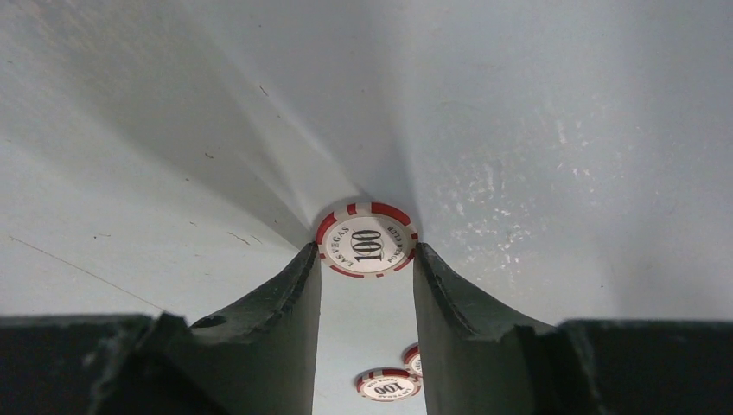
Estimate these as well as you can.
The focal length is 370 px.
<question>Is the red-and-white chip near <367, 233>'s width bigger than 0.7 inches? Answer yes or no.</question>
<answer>yes</answer>
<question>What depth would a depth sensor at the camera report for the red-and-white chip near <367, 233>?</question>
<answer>The red-and-white chip near <367, 233> sits about 5.5 inches away.</answer>
